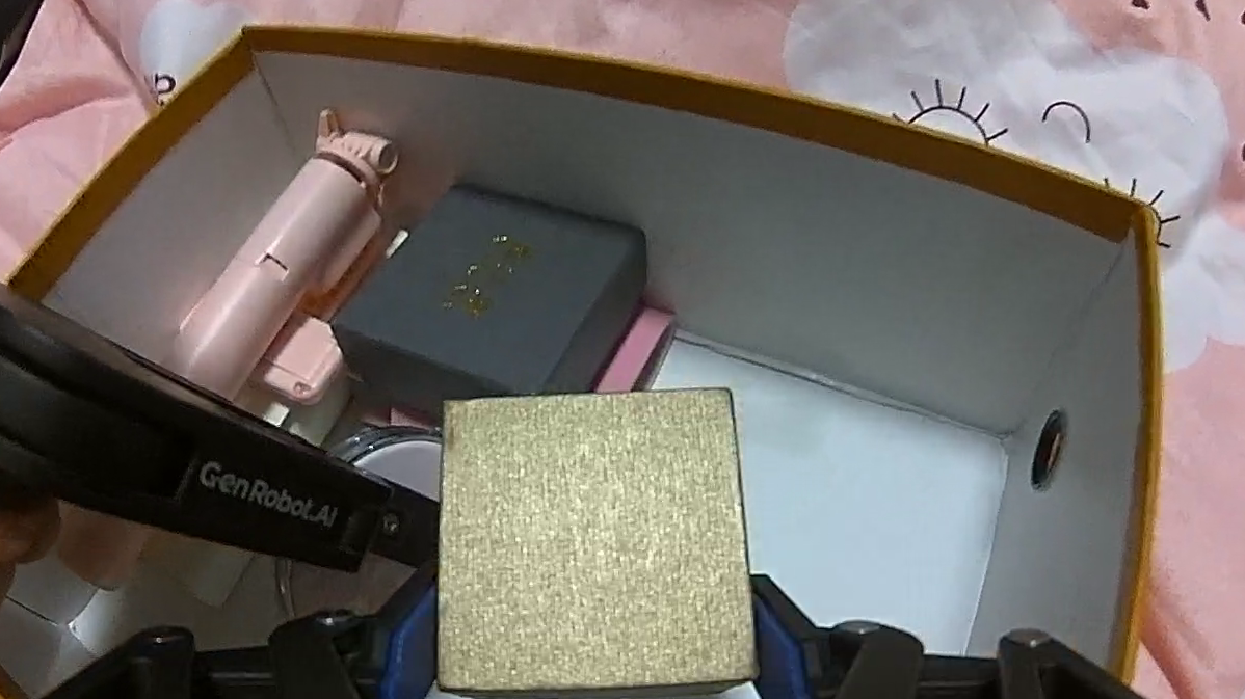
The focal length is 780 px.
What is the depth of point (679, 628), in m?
0.122
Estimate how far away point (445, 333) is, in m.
0.227
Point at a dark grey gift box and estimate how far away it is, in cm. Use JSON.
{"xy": [499, 296], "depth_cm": 23.5}
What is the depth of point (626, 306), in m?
0.253
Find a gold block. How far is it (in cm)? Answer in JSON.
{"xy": [591, 520], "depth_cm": 13.2}
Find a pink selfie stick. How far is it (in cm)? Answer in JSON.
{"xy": [320, 225], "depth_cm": 24.3}
